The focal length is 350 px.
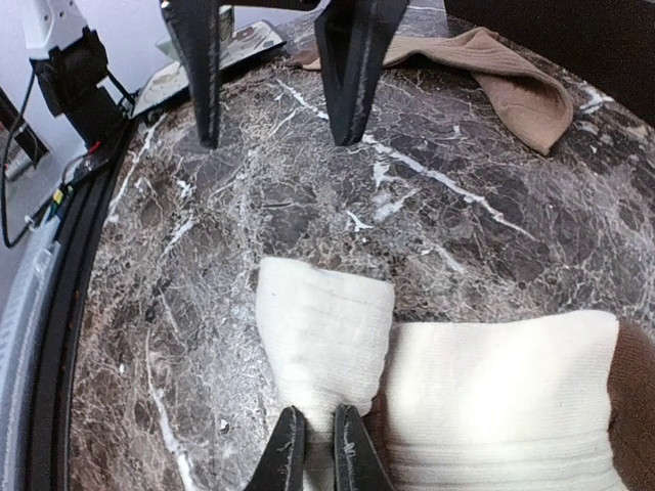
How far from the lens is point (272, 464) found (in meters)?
0.07

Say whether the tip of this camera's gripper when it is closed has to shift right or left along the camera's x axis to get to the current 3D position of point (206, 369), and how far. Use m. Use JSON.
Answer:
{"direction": "left", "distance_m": 0.048}

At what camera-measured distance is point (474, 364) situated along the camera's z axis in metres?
0.10

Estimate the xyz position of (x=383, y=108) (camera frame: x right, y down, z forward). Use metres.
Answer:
(0.044, -0.093, 0.222)

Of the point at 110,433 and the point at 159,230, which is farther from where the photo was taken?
the point at 159,230

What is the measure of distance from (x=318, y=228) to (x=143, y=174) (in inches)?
7.84

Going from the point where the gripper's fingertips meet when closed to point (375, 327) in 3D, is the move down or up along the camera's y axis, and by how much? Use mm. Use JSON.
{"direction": "up", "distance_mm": 29}

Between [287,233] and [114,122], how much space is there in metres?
0.34

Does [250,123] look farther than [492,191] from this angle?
Yes

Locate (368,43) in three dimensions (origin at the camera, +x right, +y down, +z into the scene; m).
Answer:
(0.016, -0.065, 0.099)

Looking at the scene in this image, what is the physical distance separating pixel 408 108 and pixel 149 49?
530 mm

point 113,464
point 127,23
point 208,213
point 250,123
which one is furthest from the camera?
point 127,23

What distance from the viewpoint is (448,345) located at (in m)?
0.10

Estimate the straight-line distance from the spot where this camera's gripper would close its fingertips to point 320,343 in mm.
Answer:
25

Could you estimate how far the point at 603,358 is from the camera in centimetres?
8.0

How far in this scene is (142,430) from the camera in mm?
126

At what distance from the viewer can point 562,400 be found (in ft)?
0.26

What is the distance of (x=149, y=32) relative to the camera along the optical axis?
0.48 m

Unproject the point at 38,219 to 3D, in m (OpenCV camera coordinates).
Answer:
(-0.327, -0.031, 0.319)

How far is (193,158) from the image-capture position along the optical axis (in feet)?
0.87

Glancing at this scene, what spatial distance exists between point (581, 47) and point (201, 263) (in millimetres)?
286

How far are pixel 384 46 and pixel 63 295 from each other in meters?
0.26

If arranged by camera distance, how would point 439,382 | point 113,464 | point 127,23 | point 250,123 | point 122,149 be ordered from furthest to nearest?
point 127,23 > point 122,149 > point 250,123 > point 113,464 > point 439,382

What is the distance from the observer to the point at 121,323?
0.562ft

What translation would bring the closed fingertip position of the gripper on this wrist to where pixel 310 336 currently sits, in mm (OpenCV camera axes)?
(-2, -27, 1)

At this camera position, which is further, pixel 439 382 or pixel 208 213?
pixel 208 213

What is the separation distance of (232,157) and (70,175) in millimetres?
262
